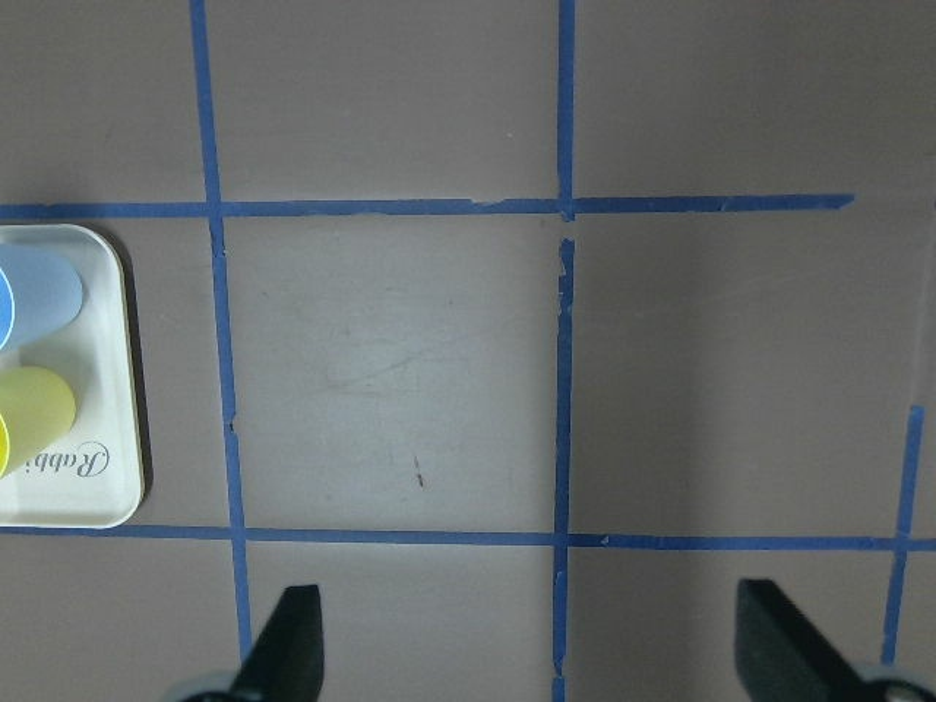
[INFO] fingertip distance (the corner blue cup) (inches): 15.8
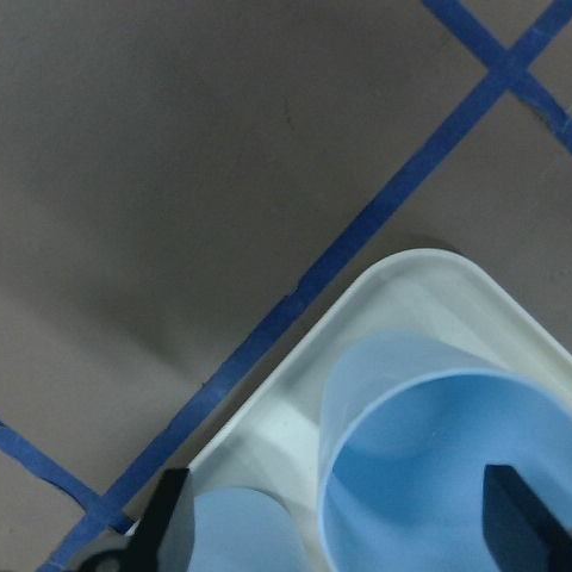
[INFO] fingertip distance (the corner blue cup located at (417, 414)) (inches): 2.8
